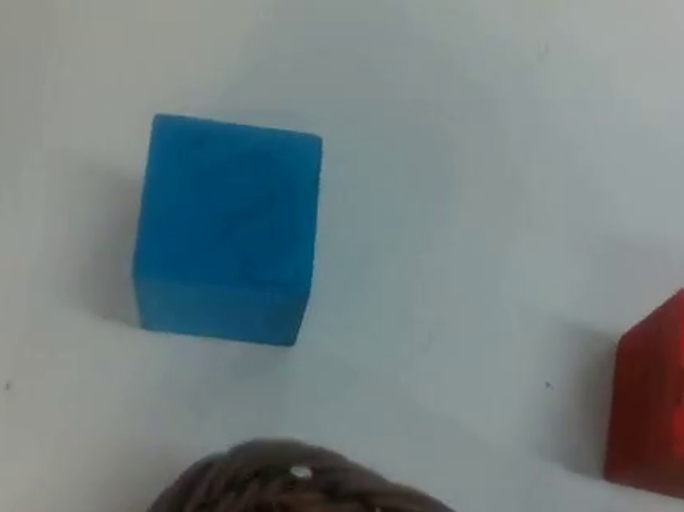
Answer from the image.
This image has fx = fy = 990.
Question: Turning the camera which way, left or right, would fail to move the blue cube seen at (230, 190) toward the centre of the frame?
Answer: right

Question: With col = int(2 * x / width), which index would the blue cube seen at (230, 190) get, column 1 or column 0?
Answer: column 0

